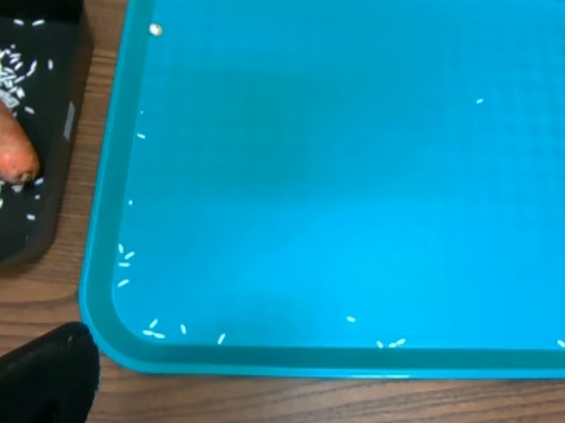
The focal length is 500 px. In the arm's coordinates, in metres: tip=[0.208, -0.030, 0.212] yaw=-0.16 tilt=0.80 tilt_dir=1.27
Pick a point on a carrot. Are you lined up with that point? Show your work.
Carrot: pixel (5, 150)
Where the gripper would land, going straight down: (284, 348)
Gap right in the image ≈ -0.171 m
Gap up in the image ≈ 0.109 m
Image right, in the arm's axes = (cos(yaw), sin(yaw)) = (cos(-0.16), sin(-0.16)) = (0.987, -0.159)
Image up, in the arm's axes = (-sin(yaw), cos(yaw)) = (0.159, 0.987)
Move = gap right · image right + gap up · image up = -0.171 · (0.987, -0.159) + 0.109 · (0.159, 0.987) = (-0.151, 0.135) m
New position = tip + move = (0.208, -0.030) + (-0.151, 0.135) = (0.057, 0.105) m
Distance to move = √((-0.151)² + 0.135²) = 0.203 m
Lined up (within 0.02 m)? 0.203 ≥ 0.02, so no
